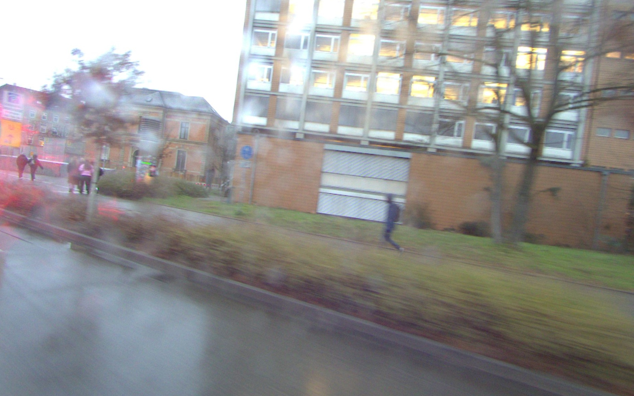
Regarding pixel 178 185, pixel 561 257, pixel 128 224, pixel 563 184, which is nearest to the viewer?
pixel 128 224

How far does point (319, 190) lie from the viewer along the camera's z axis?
23.4 metres

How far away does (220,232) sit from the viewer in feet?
21.7

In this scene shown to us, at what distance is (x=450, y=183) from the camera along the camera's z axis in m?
22.0

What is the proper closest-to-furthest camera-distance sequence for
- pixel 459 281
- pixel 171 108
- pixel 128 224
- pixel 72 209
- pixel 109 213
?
pixel 459 281, pixel 128 224, pixel 109 213, pixel 72 209, pixel 171 108

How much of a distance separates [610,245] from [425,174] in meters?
10.6

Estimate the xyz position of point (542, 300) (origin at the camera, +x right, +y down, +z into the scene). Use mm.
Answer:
(2744, 1204, 4135)

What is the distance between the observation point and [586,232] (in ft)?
64.7

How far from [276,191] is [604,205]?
67.3ft

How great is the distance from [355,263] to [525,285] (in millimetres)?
2263

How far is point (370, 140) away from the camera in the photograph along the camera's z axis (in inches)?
1381

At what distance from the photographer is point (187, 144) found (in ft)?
163

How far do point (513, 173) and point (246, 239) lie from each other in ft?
66.6

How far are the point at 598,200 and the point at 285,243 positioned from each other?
21.1 m

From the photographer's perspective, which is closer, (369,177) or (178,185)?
(369,177)

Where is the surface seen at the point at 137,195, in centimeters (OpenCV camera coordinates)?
(-903, -13, 1707)

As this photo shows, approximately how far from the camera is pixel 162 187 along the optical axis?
737 inches

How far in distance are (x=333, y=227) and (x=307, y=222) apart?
1286 mm

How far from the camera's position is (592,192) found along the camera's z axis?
66.9 ft

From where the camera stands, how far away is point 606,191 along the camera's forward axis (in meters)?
20.6

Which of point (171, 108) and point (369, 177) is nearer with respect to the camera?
point (369, 177)

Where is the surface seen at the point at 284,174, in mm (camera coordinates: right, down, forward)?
(-2246, -1550, 23805)

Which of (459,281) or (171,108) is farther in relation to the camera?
(171,108)
